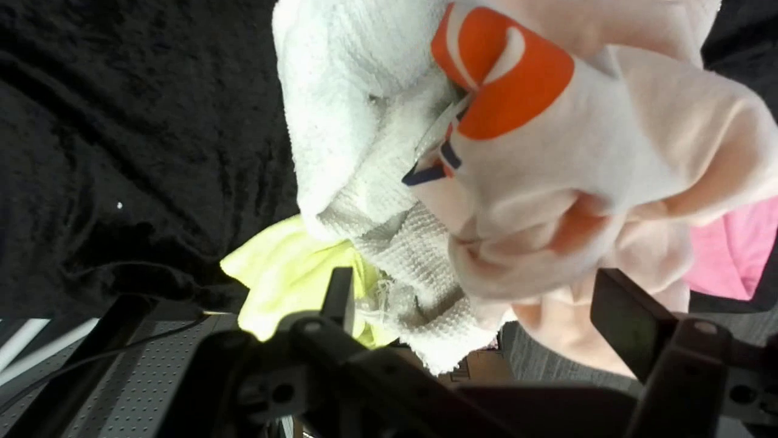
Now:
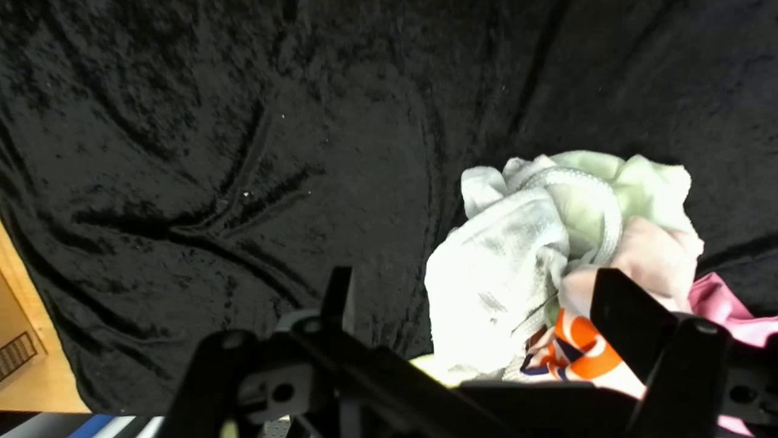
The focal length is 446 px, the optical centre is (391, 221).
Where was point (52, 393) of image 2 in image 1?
out of view
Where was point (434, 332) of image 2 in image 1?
[292, 155]
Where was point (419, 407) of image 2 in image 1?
on the gripper
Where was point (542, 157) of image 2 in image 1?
out of view
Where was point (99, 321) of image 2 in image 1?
out of view
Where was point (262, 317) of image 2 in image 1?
[45, 161]
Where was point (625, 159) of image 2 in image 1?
out of view
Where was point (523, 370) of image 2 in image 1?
[427, 208]
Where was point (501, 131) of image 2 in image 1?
out of view
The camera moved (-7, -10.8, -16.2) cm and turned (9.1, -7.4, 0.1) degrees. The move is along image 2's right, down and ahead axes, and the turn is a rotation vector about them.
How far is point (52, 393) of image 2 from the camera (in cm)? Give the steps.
Same point in image 1: out of view, so can't triangulate
Depth ~ 65.9 cm
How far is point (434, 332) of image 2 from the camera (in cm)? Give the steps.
Same point in image 1: (292, 155)
Lens distortion: small
Corrected for the turn = (292, 155) rotated by (-9.1, 7.4, -0.1) degrees = (352, 227)
Shift in y = 227 - 332 = -105 px
Pixels from centre = 227 - 221 = 6 px
Depth = (focal length * move down - pixels from centre * move ahead) / shift = (446 * (-10.8) - 6 * (-16.2)) / (-105) = (-4816.8 - (-97.2)) / (-105) = -4719.6 / (-105) = 44.9 cm
